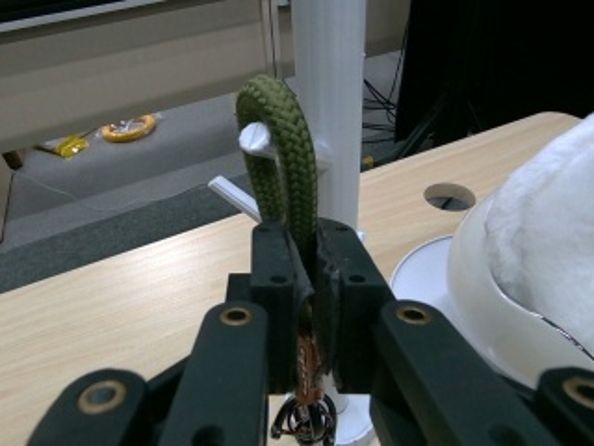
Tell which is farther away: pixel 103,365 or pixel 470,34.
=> pixel 470,34
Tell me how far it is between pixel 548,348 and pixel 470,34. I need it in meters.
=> 1.24m
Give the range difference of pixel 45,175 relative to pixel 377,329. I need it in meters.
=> 1.68m
